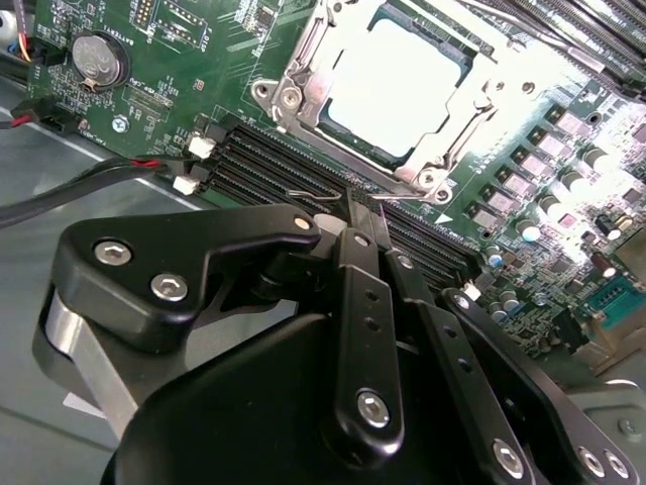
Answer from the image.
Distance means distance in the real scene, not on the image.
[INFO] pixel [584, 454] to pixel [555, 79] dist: 13.8 cm
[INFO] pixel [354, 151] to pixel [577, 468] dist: 13.5 cm
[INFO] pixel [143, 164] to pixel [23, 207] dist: 5.2 cm
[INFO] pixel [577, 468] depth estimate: 7.5 cm
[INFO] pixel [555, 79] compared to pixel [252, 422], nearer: pixel [252, 422]
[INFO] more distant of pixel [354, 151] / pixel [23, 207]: pixel [354, 151]
